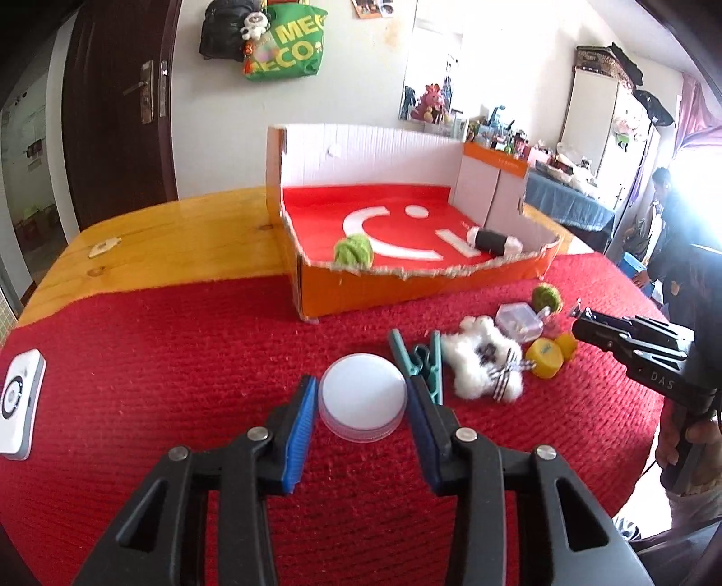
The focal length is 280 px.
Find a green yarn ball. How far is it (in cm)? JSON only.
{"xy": [353, 250], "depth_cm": 19.5}
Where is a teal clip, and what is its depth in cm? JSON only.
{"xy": [422, 361], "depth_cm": 15.8}
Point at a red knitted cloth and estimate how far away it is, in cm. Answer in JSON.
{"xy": [181, 361], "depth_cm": 14.5}
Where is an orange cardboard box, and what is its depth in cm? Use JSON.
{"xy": [406, 291], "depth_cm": 19.1}
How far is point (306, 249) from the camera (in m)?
0.249
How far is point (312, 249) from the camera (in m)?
0.250
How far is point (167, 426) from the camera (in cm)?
11.4
